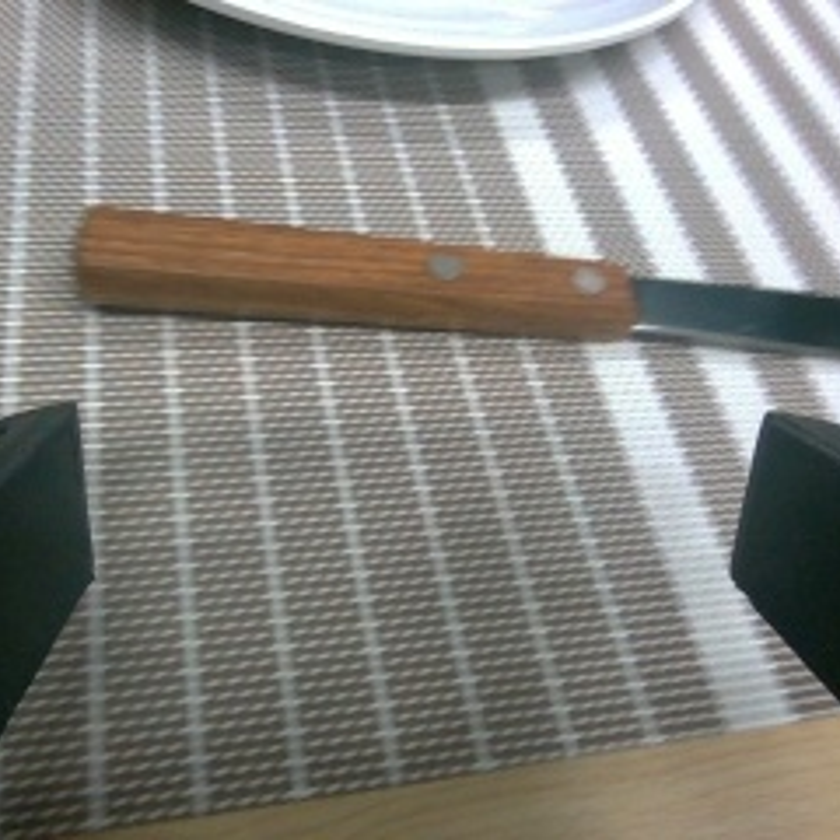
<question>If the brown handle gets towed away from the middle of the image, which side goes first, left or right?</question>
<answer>left</answer>
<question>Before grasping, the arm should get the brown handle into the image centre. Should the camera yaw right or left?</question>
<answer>left</answer>
